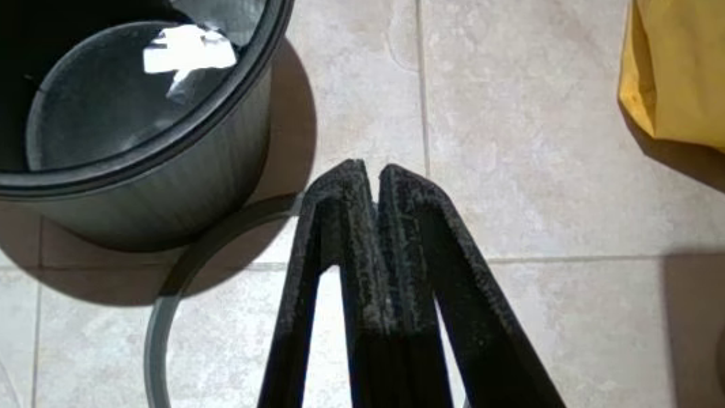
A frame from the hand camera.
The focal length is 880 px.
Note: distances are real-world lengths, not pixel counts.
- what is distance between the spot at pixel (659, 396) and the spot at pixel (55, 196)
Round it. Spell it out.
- forty-seven centimetres
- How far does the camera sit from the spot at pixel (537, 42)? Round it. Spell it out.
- seventy-three centimetres
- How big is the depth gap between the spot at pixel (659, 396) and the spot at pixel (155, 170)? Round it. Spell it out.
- twenty-three centimetres
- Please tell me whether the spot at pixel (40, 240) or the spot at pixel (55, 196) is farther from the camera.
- the spot at pixel (40, 240)
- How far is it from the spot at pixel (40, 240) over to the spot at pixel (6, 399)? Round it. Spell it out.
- twelve centimetres
